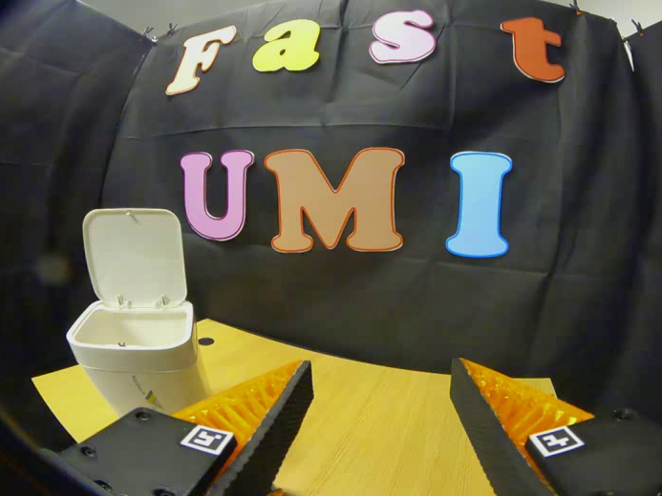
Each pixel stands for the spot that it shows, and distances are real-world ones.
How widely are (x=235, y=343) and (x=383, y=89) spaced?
2.949 feet

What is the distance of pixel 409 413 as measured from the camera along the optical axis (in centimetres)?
55.9

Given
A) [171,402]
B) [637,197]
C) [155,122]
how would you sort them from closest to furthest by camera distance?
[171,402], [637,197], [155,122]

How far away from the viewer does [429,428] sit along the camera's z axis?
1.636 feet

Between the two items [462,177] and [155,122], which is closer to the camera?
[462,177]

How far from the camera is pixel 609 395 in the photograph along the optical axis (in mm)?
525

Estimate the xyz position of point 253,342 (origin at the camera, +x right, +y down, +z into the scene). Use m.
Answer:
(-0.240, 0.317, 0.886)

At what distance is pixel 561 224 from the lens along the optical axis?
593mm

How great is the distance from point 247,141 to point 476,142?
1.994 ft

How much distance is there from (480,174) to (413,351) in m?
0.53

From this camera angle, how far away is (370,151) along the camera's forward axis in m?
0.71

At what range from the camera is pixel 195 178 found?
0.90m

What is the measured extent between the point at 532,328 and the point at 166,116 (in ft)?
4.45

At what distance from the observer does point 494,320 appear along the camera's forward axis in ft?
2.19

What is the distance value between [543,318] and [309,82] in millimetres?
944

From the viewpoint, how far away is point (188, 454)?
0.06 metres

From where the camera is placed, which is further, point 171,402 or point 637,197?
point 637,197

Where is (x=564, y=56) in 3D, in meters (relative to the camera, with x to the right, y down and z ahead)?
(0.630, -0.642, 0.547)

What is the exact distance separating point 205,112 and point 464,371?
40.38 inches

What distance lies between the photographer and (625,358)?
510 mm

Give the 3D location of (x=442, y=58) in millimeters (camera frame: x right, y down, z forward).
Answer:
(269, -573, 650)

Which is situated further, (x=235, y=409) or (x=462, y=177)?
(x=462, y=177)

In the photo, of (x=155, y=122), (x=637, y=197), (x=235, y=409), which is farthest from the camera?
(x=155, y=122)
